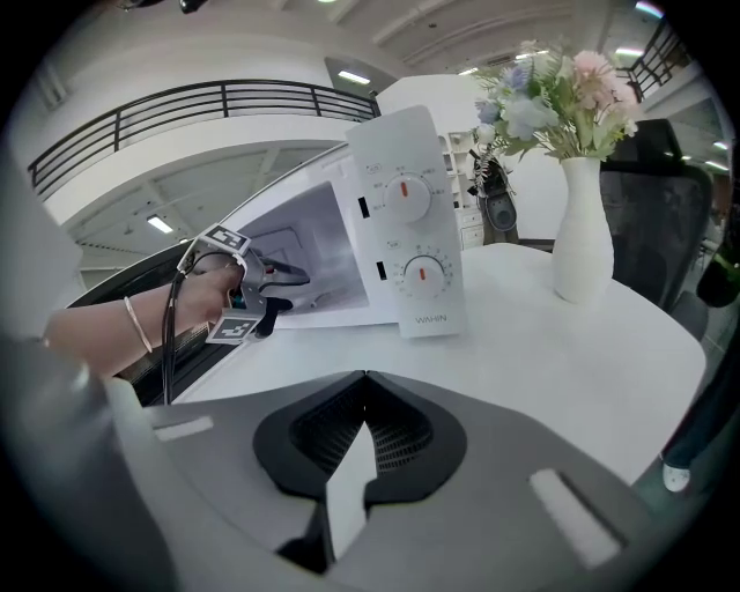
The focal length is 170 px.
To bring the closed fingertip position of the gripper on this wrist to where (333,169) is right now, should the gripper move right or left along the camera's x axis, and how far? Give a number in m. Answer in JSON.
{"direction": "left", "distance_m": 0.036}

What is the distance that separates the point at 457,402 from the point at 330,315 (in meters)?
0.239

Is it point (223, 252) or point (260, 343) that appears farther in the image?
point (260, 343)

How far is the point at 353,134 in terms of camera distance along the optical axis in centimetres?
12.4

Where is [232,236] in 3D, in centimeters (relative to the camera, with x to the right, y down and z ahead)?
(-19.1, -7.7, 19.9)

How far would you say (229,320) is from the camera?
0.508 feet

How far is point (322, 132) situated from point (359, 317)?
329.6 cm

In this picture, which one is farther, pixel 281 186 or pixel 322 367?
pixel 322 367

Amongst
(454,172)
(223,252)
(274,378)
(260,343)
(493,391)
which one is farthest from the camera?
(454,172)

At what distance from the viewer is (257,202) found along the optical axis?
211 millimetres

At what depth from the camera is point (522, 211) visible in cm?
205.2

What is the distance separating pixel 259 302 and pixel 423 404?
0.680 feet

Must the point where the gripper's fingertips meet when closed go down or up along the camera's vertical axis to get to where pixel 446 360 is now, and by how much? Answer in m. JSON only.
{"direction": "down", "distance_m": 0.030}

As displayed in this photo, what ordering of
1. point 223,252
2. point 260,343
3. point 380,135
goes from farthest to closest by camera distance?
point 260,343 → point 223,252 → point 380,135

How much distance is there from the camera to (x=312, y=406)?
6.6cm

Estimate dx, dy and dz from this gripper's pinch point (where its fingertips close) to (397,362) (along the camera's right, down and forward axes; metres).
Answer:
(0.040, 0.038, 0.108)

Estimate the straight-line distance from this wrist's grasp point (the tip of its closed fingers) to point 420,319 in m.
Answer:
0.109

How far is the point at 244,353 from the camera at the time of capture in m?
0.316

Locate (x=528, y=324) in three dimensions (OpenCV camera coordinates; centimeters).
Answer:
(21.7, 4.5, 19.1)

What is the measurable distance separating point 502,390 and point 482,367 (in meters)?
0.035

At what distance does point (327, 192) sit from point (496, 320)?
0.960 feet

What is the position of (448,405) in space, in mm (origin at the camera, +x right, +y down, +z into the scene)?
(34, 51, 67)

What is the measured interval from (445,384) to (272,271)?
0.279m

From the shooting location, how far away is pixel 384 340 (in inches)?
10.10

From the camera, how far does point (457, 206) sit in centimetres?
235.3

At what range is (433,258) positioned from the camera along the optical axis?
0.160 metres
